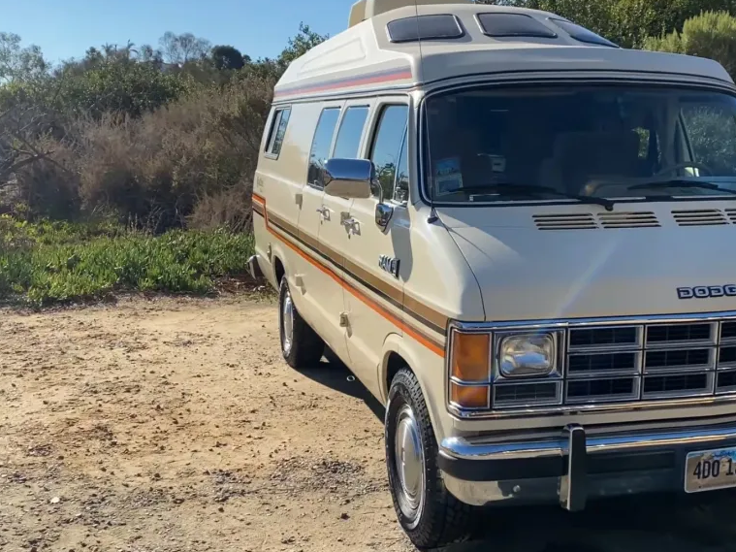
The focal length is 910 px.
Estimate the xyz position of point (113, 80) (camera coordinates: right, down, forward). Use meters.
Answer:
(-5.68, -4.41, 20.94)

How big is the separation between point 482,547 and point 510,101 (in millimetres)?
2194

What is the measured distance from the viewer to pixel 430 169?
14.2 ft

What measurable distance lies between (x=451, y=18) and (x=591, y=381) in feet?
9.33

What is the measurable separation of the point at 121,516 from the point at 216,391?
7.05 ft

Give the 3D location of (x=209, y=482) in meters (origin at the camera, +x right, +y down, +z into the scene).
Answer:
(-0.89, 1.18, 5.31)

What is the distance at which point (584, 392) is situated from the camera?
365cm

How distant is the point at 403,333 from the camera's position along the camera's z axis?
4238 mm

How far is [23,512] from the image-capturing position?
497 centimetres

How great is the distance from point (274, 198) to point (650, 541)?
4331mm

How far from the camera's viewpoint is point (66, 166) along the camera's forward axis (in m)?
16.2

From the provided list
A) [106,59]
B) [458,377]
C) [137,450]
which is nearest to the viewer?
[458,377]

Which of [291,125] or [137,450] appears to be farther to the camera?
[291,125]

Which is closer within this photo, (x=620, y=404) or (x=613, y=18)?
(x=620, y=404)

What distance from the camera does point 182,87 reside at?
20.3 m

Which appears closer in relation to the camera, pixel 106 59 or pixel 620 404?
pixel 620 404

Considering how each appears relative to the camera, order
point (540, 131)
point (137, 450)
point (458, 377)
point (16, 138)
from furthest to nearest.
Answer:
point (16, 138), point (137, 450), point (540, 131), point (458, 377)

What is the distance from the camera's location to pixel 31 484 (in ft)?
17.5

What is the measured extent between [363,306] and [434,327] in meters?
1.20

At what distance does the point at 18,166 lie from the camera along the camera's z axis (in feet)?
51.4

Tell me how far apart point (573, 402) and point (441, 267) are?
77 cm

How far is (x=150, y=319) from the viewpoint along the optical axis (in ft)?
30.6

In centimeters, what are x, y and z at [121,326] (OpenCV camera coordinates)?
(-236, 48, 903)
